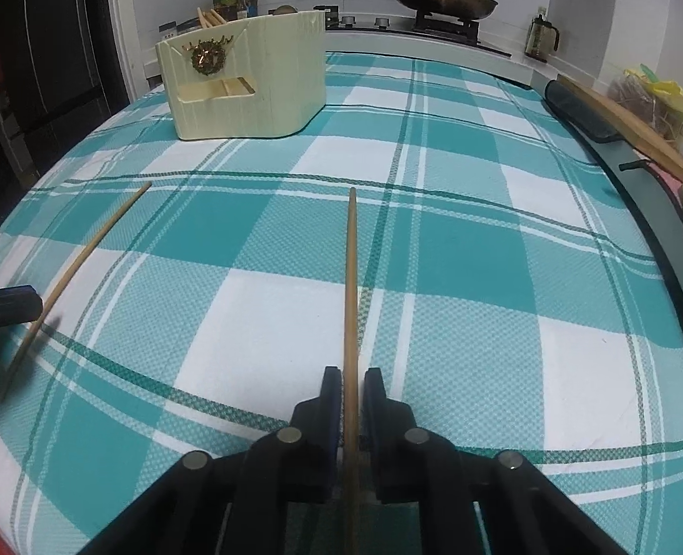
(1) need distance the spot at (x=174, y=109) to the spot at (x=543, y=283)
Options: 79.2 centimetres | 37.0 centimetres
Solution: 37.0 centimetres
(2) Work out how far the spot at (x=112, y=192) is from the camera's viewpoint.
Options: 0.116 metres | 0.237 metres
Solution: 0.237 metres
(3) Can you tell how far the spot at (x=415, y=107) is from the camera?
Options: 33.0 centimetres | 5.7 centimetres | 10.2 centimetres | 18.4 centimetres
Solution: 33.0 centimetres
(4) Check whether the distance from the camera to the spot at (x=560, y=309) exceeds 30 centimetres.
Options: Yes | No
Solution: No
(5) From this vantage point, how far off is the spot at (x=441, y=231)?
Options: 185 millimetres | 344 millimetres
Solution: 185 millimetres
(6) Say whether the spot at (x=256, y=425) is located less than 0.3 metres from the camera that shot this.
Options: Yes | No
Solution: Yes
